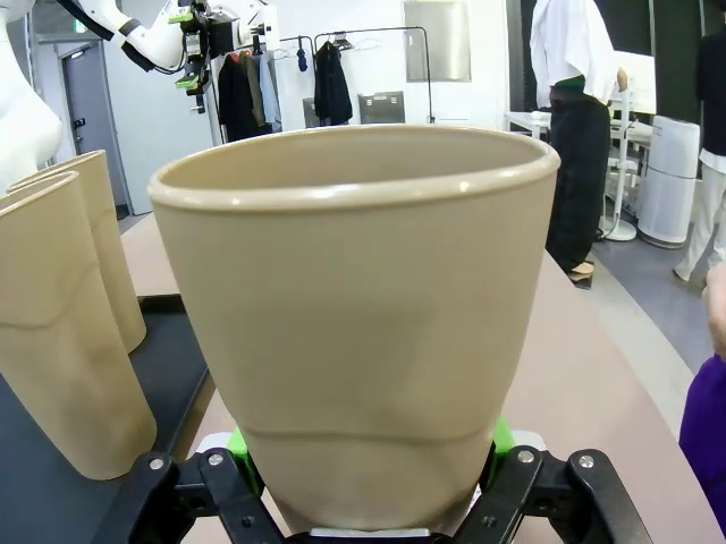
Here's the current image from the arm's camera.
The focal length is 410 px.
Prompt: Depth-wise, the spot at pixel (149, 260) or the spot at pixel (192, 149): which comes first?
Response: the spot at pixel (149, 260)

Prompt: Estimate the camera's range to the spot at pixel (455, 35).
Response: 326 cm

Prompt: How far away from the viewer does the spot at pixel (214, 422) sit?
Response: 23 cm

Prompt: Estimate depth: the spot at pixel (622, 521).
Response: 7 cm

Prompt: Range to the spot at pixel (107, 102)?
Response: 332 cm

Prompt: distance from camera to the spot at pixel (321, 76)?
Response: 329 cm

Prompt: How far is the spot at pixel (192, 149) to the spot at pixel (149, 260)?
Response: 370 cm

